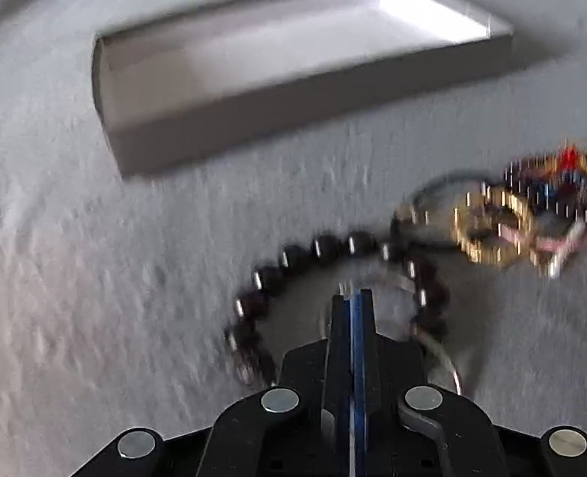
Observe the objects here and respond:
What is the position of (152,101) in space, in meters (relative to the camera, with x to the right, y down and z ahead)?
(-0.107, -0.098, 0.320)

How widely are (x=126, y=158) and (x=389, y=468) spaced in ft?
0.706

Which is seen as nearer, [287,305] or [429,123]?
[287,305]

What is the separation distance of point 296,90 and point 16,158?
0.208 meters

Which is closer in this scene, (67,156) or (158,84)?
(67,156)

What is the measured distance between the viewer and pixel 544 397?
0.143 meters

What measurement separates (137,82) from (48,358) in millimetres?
246

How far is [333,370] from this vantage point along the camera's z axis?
0.089 meters

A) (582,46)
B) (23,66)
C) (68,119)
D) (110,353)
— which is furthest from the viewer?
(23,66)

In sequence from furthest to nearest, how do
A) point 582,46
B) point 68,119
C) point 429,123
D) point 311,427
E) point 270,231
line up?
point 582,46 > point 68,119 > point 429,123 > point 270,231 > point 311,427

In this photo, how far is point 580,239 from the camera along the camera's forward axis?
193 millimetres

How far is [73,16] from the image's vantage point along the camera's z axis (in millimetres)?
516

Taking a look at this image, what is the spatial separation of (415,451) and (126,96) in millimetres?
332

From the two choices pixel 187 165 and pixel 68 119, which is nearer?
pixel 187 165

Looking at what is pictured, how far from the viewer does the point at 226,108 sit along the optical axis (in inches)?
9.55

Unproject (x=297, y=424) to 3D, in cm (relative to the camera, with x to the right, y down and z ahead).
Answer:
(0.0, 3.4, 7.8)

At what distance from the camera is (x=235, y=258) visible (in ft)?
0.688

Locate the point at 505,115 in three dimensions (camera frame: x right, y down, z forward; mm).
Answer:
(139, -80, 274)

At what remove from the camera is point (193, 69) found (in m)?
0.352

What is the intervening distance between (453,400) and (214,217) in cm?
17.2

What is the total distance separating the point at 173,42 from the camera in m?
0.379

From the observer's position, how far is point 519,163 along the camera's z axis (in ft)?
0.736
